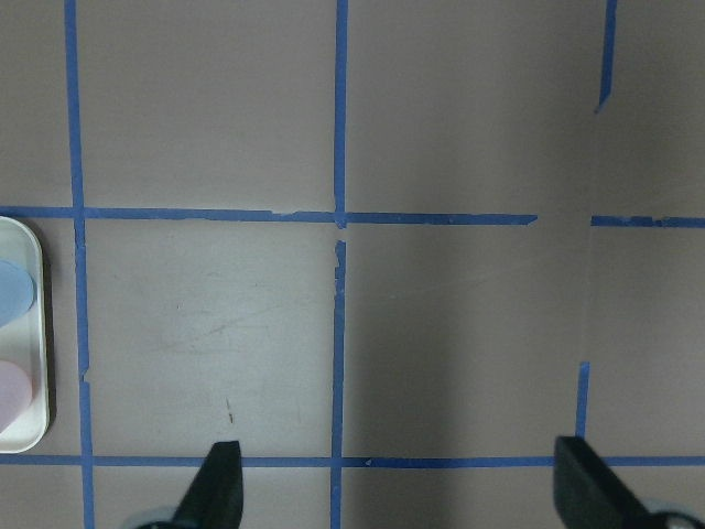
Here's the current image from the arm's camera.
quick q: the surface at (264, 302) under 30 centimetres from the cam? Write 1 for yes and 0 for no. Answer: 0
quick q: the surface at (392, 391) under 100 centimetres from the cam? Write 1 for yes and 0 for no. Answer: 1
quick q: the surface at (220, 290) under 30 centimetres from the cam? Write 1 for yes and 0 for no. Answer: 0
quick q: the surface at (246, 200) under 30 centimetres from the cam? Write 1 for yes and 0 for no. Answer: 0
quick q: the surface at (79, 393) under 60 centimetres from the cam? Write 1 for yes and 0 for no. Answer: 1
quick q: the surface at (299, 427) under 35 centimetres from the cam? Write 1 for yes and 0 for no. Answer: 0
